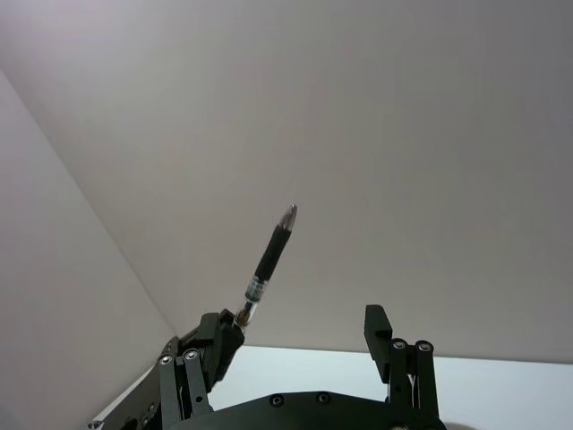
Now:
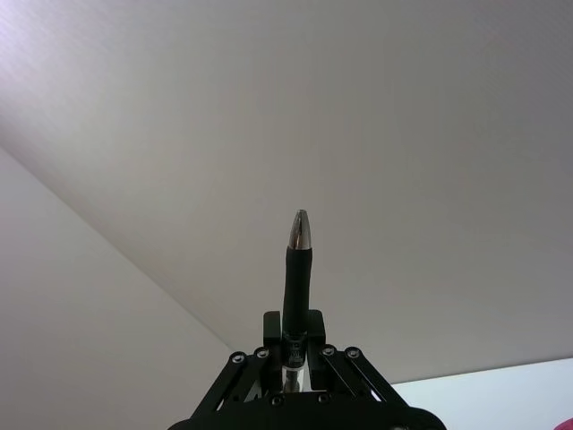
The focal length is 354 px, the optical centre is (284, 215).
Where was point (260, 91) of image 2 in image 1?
[277, 86]
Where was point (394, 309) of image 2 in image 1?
[308, 290]
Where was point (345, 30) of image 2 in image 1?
[361, 77]
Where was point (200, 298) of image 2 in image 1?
[136, 228]
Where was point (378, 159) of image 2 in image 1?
[344, 176]
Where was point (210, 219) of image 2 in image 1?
[181, 165]
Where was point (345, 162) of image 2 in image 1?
[319, 168]
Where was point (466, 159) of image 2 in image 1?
[404, 203]
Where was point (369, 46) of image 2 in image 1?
[373, 97]
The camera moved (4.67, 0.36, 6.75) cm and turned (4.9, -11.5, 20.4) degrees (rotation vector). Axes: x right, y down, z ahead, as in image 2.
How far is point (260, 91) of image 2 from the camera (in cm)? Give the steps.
Match in image 1: (277, 86)
Lens distortion: small
With the camera's turn undone = (277, 86) rotated by (-4.9, 11.5, -20.4) degrees = (308, 116)
Disparity in x = 308 − 260 = 48 px
Pixels from centre = 308 − 284 = 24 px
Depth = (focal length × move right − pixels from centre × move ahead) / disparity = (354 × 4.67 − 24 × 6.75) / 48 = (1653.18 − 162) / 48 = 1491.18 / 48 = 31.1 cm
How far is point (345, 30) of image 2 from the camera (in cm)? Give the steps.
Match in image 1: (361, 77)
Lens distortion: small
With the camera's turn undone = (361, 77) rotated by (-4.9, 11.5, -20.4) degrees = (384, 73)
Disparity in y = 73 − 30 = 43 px
Pixels from centre = 73 − 215 = -142 px
Depth = (focal length × move down − pixels from centre × move ahead) / disparity = (354 × 0.36 − (-142) × 6.75) / 43 = (127.44 − (-958.5)) / 43 = 1085.94 / 43 = 25.3 cm
